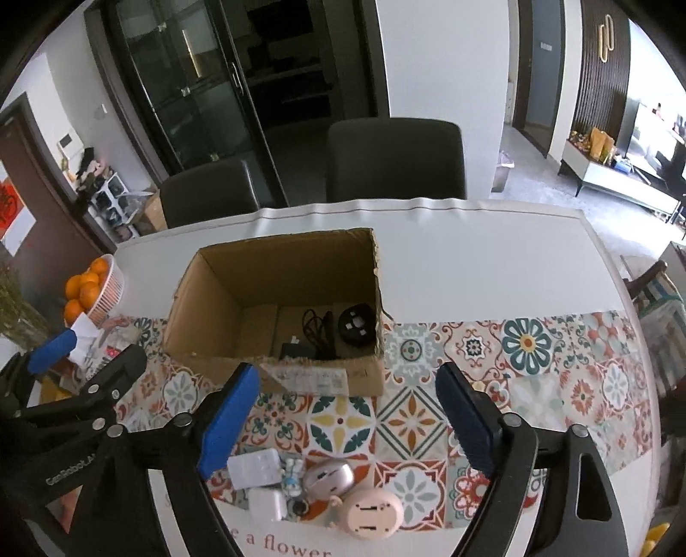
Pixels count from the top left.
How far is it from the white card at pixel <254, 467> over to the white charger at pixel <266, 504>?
Approximately 5.5 cm.
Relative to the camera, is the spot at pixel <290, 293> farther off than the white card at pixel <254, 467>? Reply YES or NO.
YES.
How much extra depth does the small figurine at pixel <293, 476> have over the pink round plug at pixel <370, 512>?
Approximately 4.7 cm.
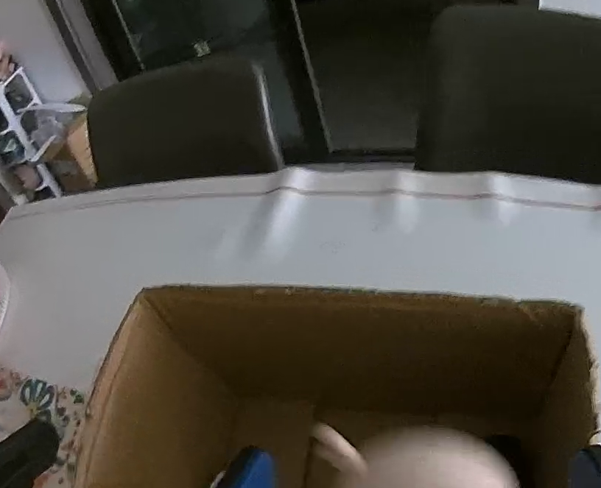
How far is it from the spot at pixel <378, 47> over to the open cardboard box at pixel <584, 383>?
Approximately 251.0 cm.
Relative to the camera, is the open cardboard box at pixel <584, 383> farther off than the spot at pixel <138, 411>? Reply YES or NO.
NO.
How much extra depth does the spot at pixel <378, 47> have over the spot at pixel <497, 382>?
Approximately 212.9 cm.
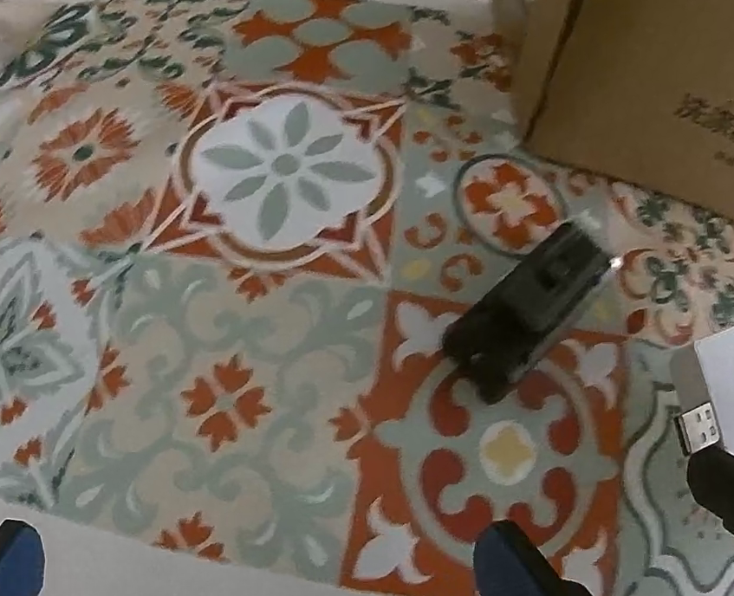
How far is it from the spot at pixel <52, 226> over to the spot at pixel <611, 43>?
Approximately 22.8 cm.
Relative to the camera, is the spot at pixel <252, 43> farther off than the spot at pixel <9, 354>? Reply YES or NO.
YES.
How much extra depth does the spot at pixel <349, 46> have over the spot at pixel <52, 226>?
Approximately 6.5 cm.
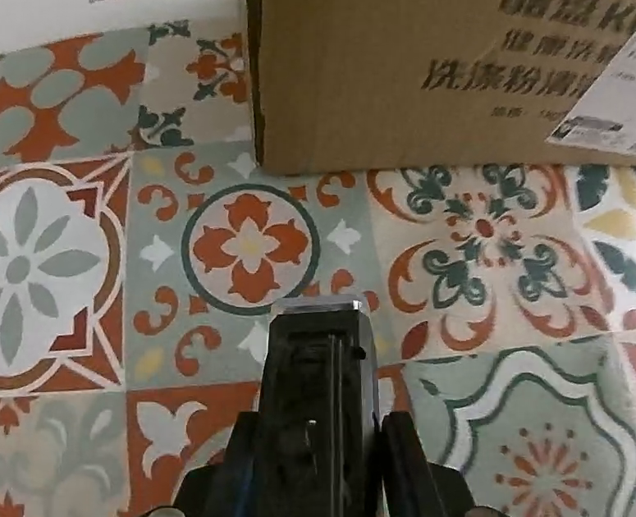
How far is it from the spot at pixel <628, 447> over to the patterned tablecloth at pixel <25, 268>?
Approximately 24.5 cm.
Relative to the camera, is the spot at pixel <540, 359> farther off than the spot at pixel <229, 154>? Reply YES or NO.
NO.
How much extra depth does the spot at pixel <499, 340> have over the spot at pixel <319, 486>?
Approximately 8.0 cm.
